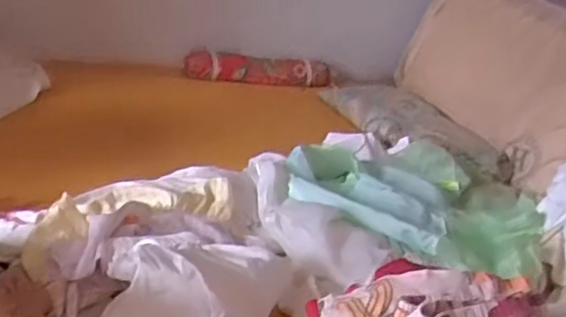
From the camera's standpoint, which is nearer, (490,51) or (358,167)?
(358,167)

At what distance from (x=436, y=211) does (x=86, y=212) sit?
1.975ft

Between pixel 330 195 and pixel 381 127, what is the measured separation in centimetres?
48.8

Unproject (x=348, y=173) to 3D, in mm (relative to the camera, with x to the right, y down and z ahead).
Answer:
(121, 27, 1275)

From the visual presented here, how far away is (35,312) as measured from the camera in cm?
79.2

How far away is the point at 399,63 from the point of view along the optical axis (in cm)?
192.1

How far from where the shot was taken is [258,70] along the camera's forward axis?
1.786m

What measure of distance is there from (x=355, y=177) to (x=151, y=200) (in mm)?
381

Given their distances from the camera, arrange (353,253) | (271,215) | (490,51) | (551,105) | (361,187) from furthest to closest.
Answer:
1. (490,51)
2. (551,105)
3. (361,187)
4. (271,215)
5. (353,253)

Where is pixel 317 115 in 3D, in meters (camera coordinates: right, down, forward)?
(0.086, -0.108, 1.707)

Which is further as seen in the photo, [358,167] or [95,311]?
[358,167]

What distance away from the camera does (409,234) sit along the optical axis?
1104 millimetres

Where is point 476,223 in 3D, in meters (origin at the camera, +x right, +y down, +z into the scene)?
(0.325, 0.109, 1.160)

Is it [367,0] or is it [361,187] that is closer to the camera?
[361,187]

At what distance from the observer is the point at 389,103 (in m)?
1.680

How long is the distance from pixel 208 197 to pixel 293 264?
0.196 meters

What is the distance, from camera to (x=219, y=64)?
1749mm

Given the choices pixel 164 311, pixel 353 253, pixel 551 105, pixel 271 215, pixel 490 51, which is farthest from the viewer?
pixel 490 51

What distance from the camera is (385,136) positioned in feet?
5.165

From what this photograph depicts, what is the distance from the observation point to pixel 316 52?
6.809 feet

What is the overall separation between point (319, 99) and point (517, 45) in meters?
0.492

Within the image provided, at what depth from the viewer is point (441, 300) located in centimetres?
69.3

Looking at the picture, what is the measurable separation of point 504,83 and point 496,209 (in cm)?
42.8
